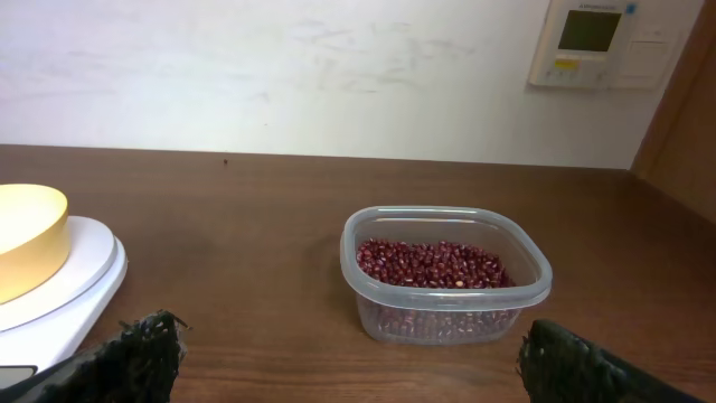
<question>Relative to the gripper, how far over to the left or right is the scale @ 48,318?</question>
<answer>22.8 cm left.</answer>
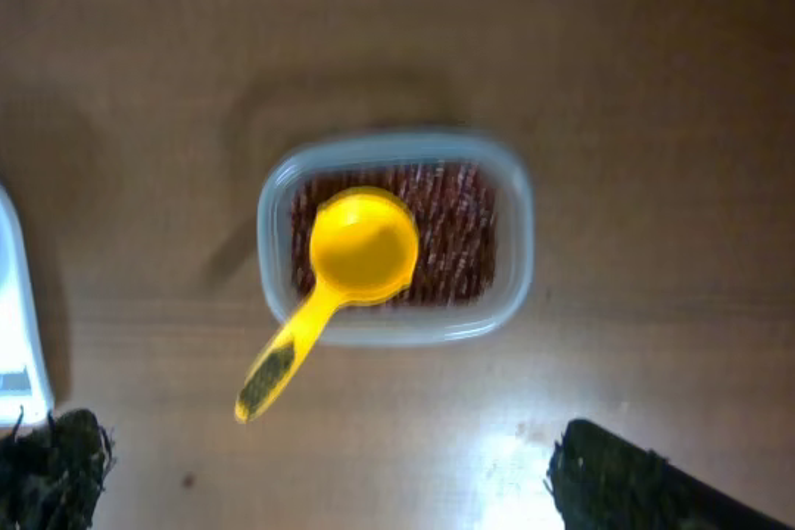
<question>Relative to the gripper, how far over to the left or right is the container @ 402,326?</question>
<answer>4.0 cm right.</answer>
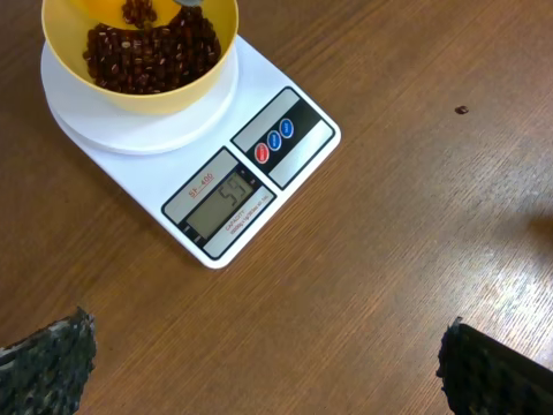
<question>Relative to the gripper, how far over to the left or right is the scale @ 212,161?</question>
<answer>4.5 cm left.</answer>
